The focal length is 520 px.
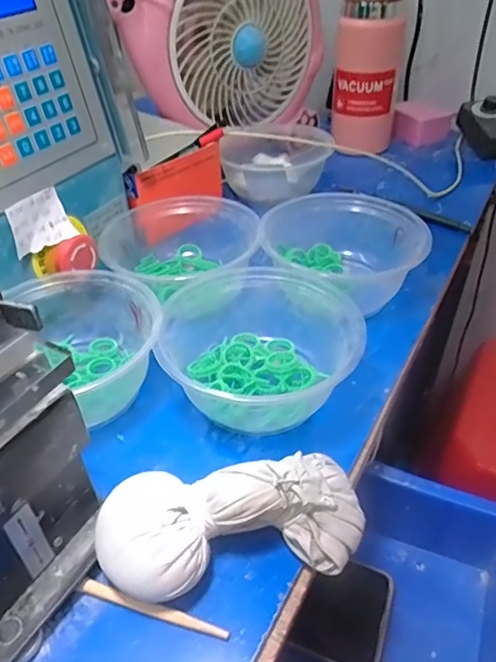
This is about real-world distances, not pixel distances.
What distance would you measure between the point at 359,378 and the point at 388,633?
0.188m

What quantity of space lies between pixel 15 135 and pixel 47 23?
8.2 centimetres

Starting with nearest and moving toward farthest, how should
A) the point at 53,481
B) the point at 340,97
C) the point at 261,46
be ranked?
the point at 53,481, the point at 261,46, the point at 340,97

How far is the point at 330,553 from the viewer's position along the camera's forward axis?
0.885 feet

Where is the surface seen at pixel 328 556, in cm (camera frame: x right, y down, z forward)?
(4.2, 11.8, 26.8)

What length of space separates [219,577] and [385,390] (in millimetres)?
176

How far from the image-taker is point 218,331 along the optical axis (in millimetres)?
407

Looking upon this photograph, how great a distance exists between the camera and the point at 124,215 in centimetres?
47.4

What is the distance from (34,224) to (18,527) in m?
0.236

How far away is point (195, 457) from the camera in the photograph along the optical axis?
0.339 meters

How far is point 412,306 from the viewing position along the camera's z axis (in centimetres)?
45.3

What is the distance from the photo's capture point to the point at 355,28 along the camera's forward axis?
0.618 m

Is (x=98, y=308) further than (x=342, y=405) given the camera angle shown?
Yes

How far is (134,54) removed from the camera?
1.858 feet

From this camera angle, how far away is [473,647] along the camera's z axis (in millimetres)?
363

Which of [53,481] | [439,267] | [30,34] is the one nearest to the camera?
[53,481]

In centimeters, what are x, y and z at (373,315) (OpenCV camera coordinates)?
(10.6, -1.3, 44.6)

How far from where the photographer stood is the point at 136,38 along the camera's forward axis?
55.7cm

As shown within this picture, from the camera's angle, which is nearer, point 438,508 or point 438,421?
point 438,508

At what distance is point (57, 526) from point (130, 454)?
8.1 cm

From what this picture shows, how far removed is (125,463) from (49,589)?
91 millimetres

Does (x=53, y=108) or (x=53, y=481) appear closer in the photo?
(x=53, y=481)

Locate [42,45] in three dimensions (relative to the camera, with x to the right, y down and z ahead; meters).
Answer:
(-0.143, -0.198, 0.370)
